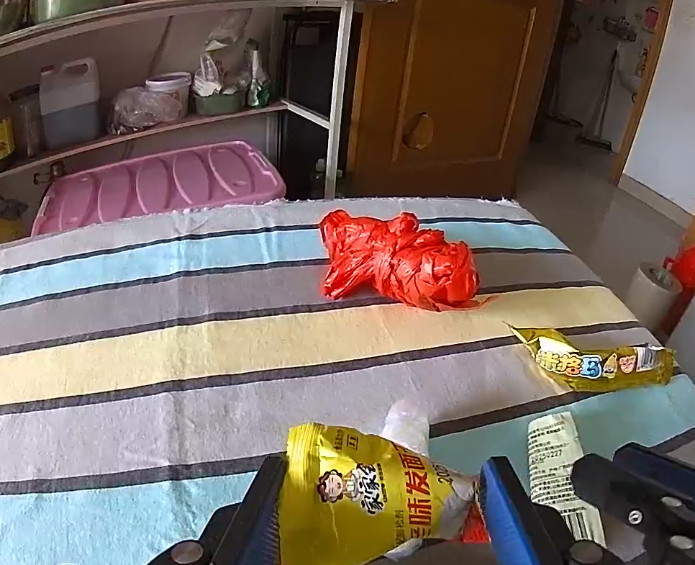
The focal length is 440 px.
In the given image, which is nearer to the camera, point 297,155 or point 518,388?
point 518,388

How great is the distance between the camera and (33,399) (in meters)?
0.193

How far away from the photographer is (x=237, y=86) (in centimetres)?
108.4

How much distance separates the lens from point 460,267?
235 millimetres

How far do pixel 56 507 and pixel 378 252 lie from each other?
0.220m

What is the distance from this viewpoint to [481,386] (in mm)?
226

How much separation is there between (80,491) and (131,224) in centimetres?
24.3

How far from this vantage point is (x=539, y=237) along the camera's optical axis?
38.1 cm

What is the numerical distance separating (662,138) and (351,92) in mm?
1902

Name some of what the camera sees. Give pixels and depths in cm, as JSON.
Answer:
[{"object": "table", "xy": [70, 351], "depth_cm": 22.5}, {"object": "white plastic wad", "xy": [409, 419], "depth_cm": 17.7}, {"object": "crinkled yellow packet", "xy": [364, 495], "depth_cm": 9.6}]

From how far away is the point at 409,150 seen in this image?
4.281 ft

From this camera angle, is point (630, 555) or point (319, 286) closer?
point (630, 555)

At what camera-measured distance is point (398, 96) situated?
1175 mm

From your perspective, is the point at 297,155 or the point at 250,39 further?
the point at 297,155

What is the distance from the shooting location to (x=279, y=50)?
47.64 inches

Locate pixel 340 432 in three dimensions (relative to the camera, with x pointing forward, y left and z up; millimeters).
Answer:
(112, 2, -39)

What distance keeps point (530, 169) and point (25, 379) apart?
92.22 inches

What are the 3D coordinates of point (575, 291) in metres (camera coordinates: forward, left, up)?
(0.312, -0.176, -0.003)
